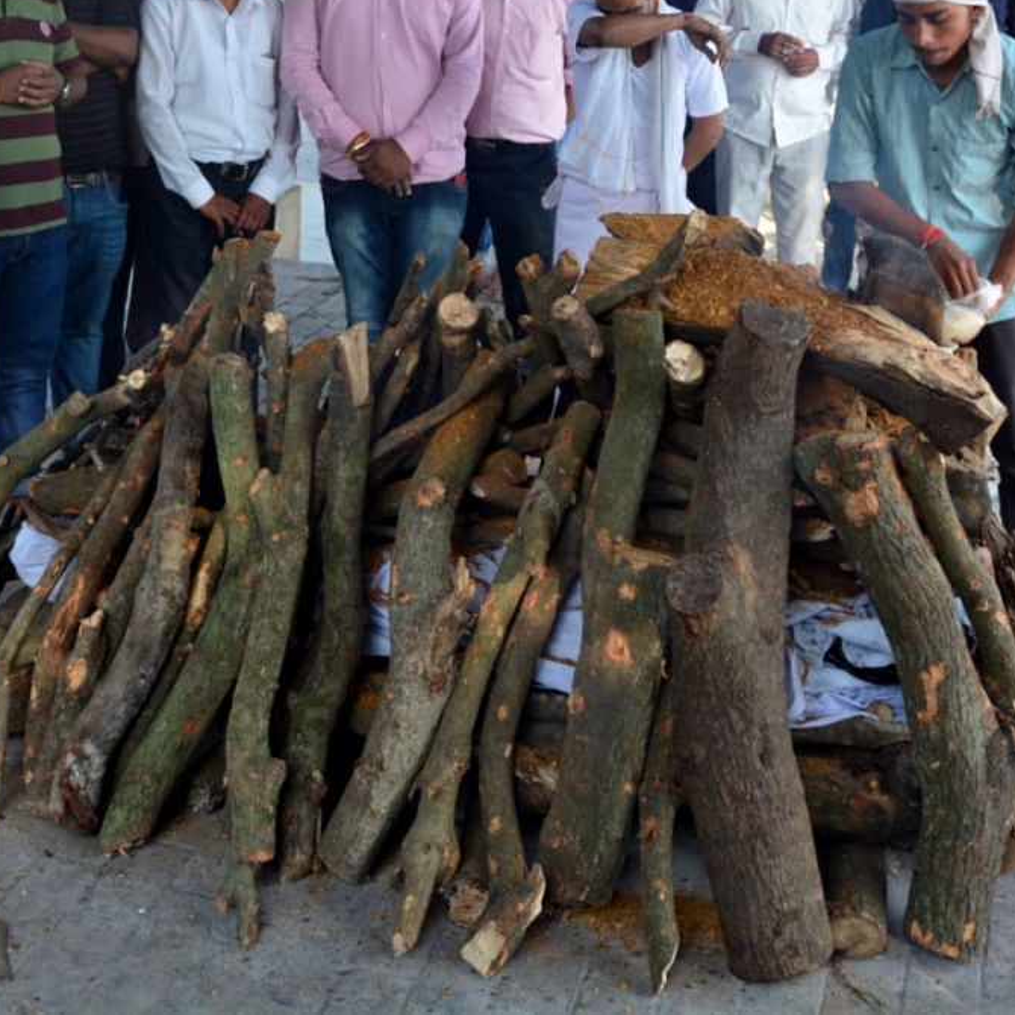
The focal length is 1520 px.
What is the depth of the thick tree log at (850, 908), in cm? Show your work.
Endpoints: (852, 843), (856, 959)
Actual size ≈ 26.3 cm
Apparent size = sqrt((856 - 852)^2 + (959 - 843)^2) = 116 px
Distance = focal length * actual size / apparent size = 1520 * 26.3 / 116 = 344.6 cm
